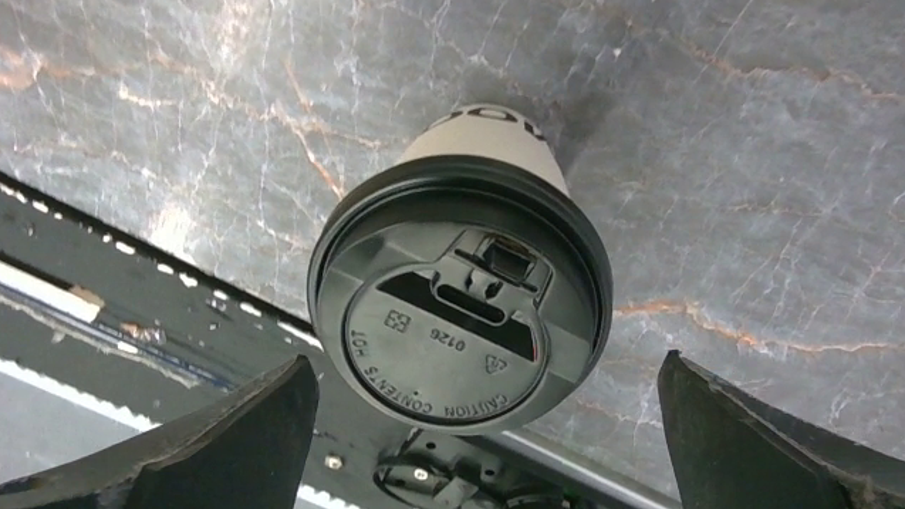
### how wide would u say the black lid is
Around 3.3 inches

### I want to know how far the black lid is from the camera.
Around 6.4 inches

